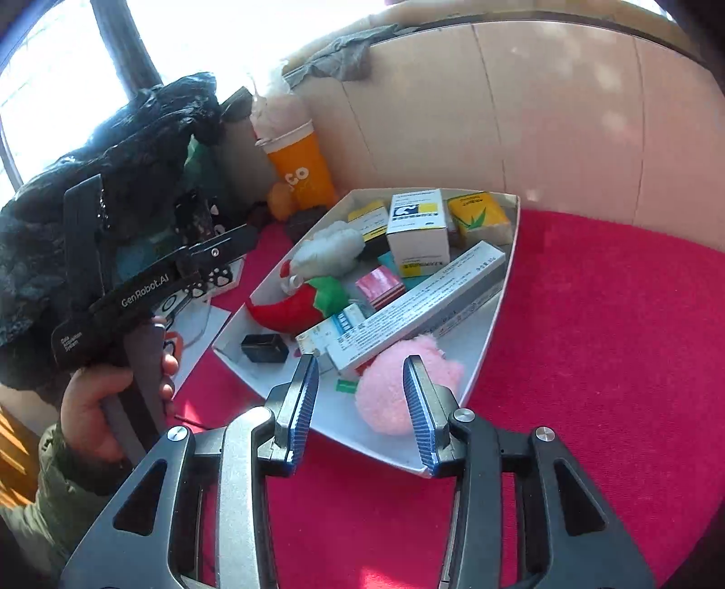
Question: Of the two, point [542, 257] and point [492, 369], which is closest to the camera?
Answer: point [492, 369]

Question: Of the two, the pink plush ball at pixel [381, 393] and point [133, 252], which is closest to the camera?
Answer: the pink plush ball at pixel [381, 393]

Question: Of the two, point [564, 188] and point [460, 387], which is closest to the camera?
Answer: point [460, 387]

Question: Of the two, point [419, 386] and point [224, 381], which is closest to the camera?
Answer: point [419, 386]

